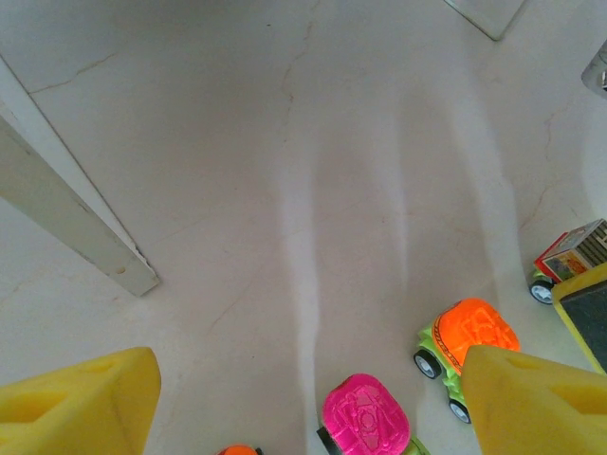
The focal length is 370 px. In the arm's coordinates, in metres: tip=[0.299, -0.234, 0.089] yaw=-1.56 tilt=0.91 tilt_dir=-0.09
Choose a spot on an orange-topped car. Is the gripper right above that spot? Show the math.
Orange-topped car: pixel (470, 322)
Going straight down, the gripper lands at: (288, 382)
Gap right in the picture ≈ 0.066 m
Gap up in the picture ≈ 0.019 m
Picture right, in the arm's axes = (cos(yaw), sin(yaw)) = (cos(-1.56), sin(-1.56)) = (0.011, -1.000)
Picture up, in the arm's axes = (-sin(yaw), cos(yaw)) = (1.000, 0.011)
Move = gap right × picture right + gap up × picture up = 0.066 × (0.011, -1.000) + 0.019 × (1.000, 0.011) = (0.020, -0.066) m
Goal = tip + move = (0.299, -0.234) + (0.020, -0.066) = (0.319, -0.300) m
Length of the move = √(0.020² + (-0.066)²) = 0.069 m
Lined up (within 0.02 m)? 0.069 ≥ 0.02, so no
